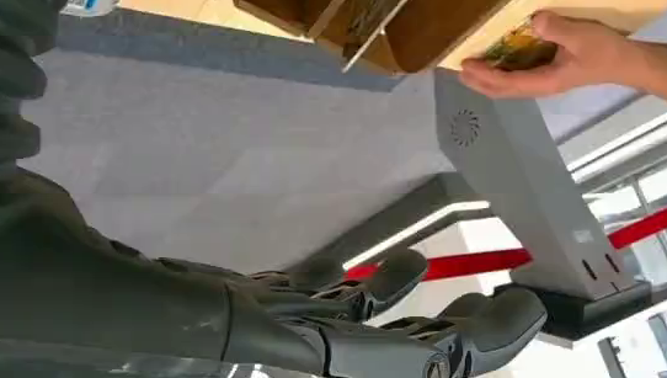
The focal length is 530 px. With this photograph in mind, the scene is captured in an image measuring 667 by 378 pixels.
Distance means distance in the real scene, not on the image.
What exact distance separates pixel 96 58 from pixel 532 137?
3.938 feet

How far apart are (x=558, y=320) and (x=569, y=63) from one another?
0.72 meters

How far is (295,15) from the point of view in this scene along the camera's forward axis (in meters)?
0.16

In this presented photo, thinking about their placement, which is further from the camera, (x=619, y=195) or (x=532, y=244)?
(x=619, y=195)

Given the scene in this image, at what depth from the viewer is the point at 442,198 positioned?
331.1 cm

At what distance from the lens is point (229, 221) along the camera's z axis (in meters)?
3.14

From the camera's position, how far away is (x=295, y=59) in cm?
176.3

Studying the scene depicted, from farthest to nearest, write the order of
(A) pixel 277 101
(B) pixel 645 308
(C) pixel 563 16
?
(A) pixel 277 101 → (B) pixel 645 308 → (C) pixel 563 16

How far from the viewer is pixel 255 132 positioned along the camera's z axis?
219.4cm

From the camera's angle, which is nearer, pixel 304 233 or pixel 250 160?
pixel 250 160

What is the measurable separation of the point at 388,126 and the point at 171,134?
94.3 cm

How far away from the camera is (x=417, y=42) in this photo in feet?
0.52

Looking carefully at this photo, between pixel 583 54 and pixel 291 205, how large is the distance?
279.0 cm

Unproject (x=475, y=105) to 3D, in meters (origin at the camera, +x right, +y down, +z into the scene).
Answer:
(0.343, -0.202, 1.245)

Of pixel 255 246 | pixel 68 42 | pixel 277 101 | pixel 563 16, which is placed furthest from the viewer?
pixel 255 246

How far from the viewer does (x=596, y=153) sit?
321.7cm

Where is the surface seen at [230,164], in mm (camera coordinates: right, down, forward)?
(-445, -113, 2428)

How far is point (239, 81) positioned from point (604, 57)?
1.52 meters

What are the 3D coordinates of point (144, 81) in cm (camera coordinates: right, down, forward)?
(-57.7, -33.4, 170.6)

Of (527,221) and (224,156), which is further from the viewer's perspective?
(224,156)

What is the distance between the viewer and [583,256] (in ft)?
3.57

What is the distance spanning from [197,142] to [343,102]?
1.945 ft

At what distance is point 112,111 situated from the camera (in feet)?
6.00
